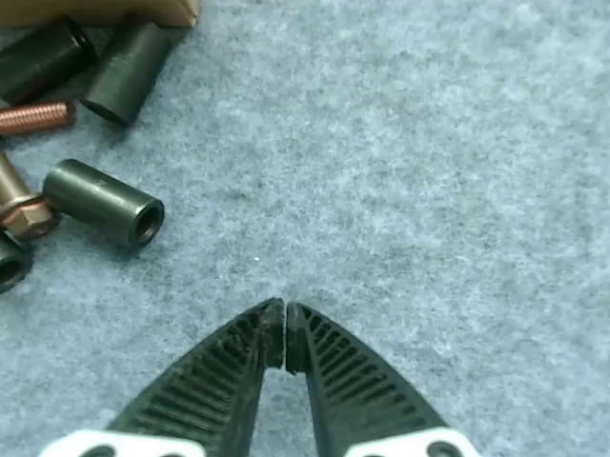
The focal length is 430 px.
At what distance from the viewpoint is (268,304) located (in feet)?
0.39

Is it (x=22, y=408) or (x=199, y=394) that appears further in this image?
(x=22, y=408)

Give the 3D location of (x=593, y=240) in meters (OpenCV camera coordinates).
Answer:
(0.086, 0.003, 0.134)

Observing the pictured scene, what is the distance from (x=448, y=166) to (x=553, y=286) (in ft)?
0.16

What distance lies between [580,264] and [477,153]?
47 mm

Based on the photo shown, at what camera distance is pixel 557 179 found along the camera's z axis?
13.8 centimetres

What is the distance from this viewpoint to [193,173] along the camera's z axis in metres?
0.15

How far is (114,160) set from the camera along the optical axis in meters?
0.15

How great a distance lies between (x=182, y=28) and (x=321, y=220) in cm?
9.0

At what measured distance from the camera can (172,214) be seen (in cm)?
14.8

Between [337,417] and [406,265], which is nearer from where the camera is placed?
[337,417]

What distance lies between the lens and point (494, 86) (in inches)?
5.69

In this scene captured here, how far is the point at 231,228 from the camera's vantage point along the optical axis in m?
0.15

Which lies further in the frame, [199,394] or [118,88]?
[118,88]

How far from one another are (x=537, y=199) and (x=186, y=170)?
0.12 m

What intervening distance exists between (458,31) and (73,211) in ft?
0.47

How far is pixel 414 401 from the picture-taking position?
8.8 centimetres

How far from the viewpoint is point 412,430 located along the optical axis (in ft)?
0.26

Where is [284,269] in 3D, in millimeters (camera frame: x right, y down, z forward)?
(-10, 13, 141)

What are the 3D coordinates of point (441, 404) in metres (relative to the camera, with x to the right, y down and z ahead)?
(0.038, 0.053, 0.131)

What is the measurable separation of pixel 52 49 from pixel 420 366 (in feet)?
0.53
